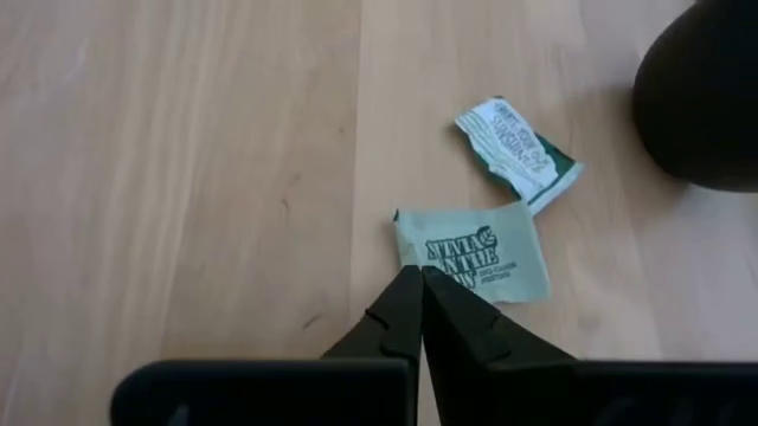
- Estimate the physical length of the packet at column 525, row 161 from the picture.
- 49 mm
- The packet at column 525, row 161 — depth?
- 156 mm
